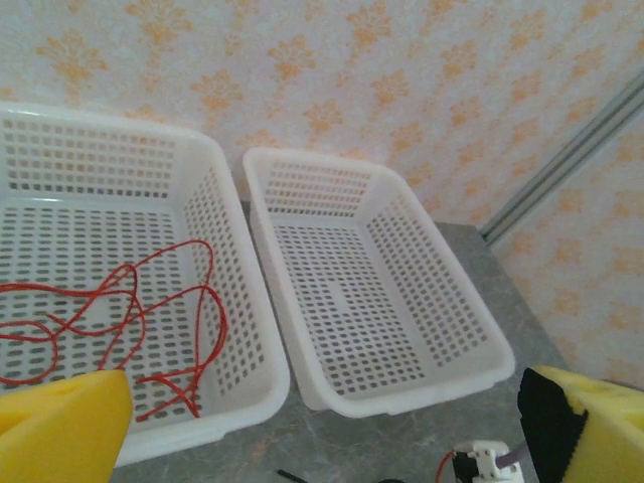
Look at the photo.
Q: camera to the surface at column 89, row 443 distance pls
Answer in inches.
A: 3.2 in.
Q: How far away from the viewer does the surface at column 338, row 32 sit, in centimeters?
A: It's 44.0 cm away.
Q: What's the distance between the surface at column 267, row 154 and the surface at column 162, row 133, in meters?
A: Just about 0.128 m.
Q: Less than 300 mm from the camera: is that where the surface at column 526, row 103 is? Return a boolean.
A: false
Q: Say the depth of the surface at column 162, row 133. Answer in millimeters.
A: It's 457 mm away.
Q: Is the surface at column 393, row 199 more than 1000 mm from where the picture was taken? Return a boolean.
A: false
